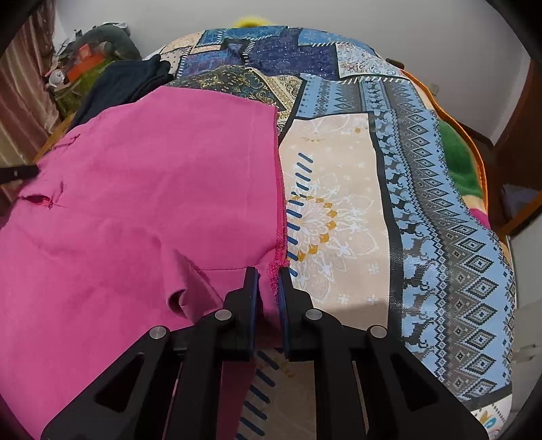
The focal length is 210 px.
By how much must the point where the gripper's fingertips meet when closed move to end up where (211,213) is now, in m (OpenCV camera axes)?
(-0.035, -0.044, 0.002)

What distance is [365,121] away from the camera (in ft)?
0.635

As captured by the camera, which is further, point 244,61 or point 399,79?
point 244,61

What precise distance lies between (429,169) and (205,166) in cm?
20.2

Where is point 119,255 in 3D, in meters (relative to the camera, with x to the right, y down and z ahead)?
(-0.091, 0.019, 0.108)

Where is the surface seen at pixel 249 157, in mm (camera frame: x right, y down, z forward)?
(-13, -57, 171)

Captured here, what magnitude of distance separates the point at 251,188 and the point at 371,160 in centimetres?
10.8

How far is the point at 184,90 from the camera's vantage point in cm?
19.1

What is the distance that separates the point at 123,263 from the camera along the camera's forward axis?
0.106 metres

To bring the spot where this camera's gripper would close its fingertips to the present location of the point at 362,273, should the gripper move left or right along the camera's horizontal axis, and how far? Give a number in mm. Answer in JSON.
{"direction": "right", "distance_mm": 52}

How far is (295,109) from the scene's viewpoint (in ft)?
0.774

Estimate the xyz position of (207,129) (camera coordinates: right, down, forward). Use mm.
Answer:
(-53, -89, 175)

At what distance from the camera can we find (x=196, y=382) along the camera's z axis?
1.77 inches

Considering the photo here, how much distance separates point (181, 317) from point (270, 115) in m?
0.218

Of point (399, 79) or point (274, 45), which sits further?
point (274, 45)

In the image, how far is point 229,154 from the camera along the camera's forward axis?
0.165 meters

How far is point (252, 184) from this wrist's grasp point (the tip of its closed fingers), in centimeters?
7.1

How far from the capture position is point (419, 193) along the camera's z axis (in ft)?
0.444

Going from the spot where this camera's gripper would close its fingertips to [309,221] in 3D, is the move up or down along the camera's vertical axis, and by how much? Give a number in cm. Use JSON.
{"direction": "up", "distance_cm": 3.9}

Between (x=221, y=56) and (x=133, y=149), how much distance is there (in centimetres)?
43.1

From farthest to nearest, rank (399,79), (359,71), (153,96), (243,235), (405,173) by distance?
(359,71) > (399,79) > (153,96) > (405,173) > (243,235)

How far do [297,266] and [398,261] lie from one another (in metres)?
0.059

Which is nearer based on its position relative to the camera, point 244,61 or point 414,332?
point 414,332

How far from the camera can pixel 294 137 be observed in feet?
0.649

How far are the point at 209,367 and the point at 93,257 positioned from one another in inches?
4.31

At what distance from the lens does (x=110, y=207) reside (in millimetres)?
121

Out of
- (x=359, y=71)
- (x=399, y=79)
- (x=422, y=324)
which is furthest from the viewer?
(x=359, y=71)
